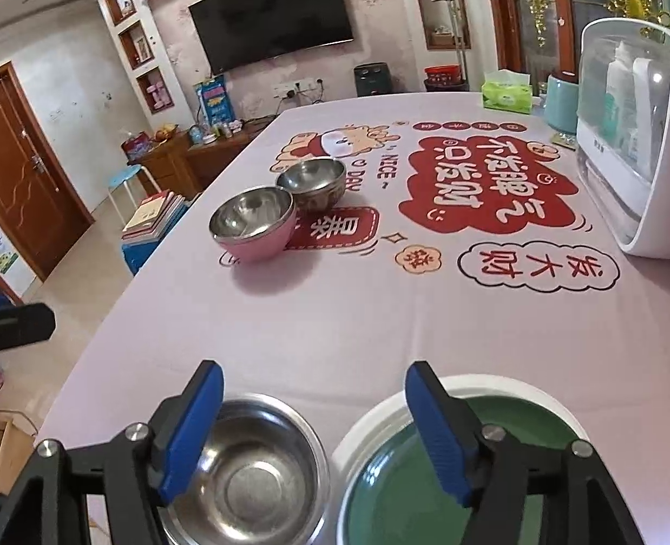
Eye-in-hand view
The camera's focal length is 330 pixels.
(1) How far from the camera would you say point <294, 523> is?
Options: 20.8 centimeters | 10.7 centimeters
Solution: 20.8 centimeters
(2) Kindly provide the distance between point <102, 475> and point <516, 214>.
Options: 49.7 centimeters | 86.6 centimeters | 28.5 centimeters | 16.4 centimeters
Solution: 49.7 centimeters
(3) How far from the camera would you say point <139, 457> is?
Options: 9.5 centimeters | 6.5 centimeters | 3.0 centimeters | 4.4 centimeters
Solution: 6.5 centimeters
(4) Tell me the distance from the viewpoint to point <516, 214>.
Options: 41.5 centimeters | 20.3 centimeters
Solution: 41.5 centimeters
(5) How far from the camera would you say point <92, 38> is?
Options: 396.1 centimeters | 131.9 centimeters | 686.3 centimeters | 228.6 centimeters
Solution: 228.6 centimeters
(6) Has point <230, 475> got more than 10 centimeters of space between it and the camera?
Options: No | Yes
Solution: Yes
